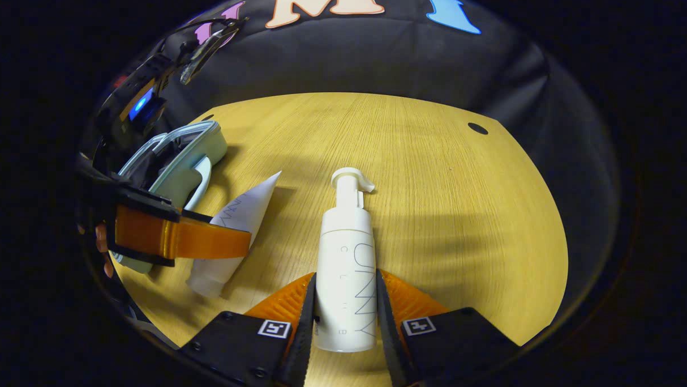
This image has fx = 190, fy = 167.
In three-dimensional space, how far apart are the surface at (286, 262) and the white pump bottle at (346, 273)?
8 cm.
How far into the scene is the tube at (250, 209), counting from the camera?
16 cm.
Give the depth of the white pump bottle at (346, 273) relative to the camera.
11 cm.
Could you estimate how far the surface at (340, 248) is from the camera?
13 cm.
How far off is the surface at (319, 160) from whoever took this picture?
27 cm.
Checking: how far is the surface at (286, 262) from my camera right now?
16 cm.
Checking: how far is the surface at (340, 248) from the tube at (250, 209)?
10 cm.
